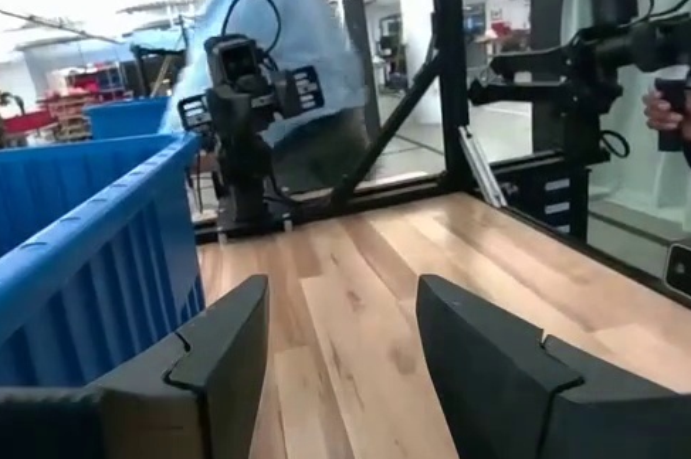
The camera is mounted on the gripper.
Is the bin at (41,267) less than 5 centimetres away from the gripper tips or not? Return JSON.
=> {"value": false}
